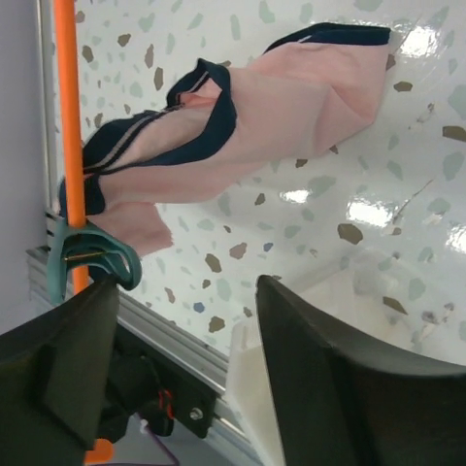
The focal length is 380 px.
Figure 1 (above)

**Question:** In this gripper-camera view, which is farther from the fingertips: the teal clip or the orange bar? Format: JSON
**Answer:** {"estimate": "orange bar"}

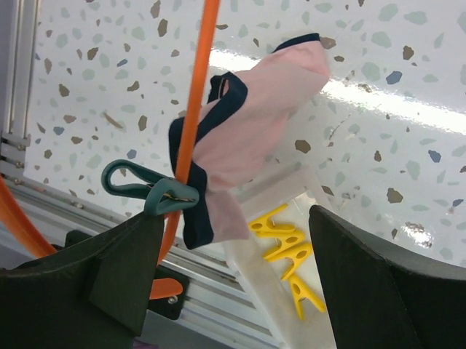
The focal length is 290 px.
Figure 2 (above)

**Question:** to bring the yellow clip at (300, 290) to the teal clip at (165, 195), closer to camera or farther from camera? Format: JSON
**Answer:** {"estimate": "closer"}

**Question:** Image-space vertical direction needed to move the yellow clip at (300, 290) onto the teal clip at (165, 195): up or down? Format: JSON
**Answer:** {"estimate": "up"}

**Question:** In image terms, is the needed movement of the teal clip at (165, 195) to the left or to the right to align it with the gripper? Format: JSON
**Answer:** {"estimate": "right"}

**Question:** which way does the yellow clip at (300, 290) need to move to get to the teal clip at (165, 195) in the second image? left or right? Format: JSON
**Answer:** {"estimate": "left"}

